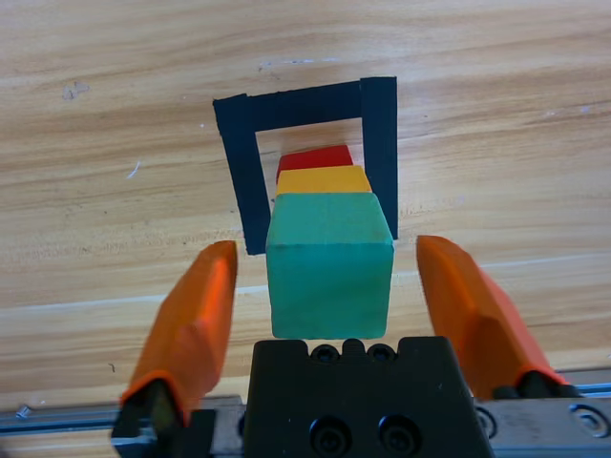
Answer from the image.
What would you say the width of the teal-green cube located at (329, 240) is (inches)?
Around 1.5 in.
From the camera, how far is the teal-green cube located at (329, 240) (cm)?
Around 11.6 cm.
